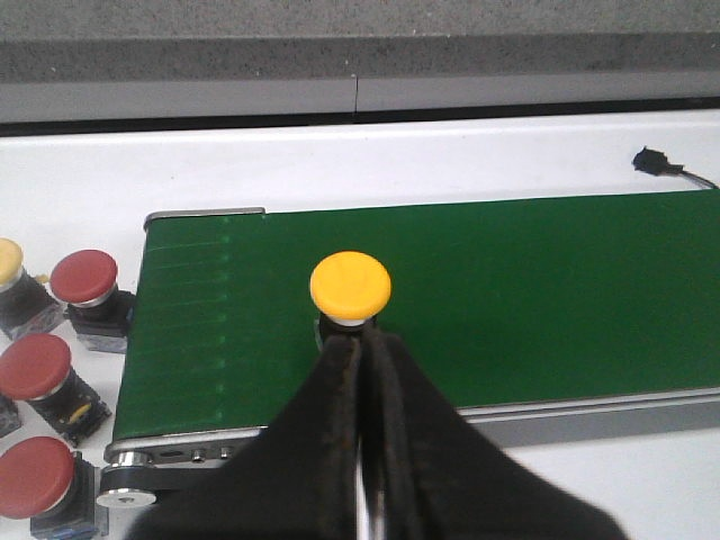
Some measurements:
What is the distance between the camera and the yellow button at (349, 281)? From where the picture was taken, the yellow button at (349, 281) is about 26.4 centimetres away.
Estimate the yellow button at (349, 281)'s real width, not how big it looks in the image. For the yellow button at (349, 281), the width is 3.9 centimetres.
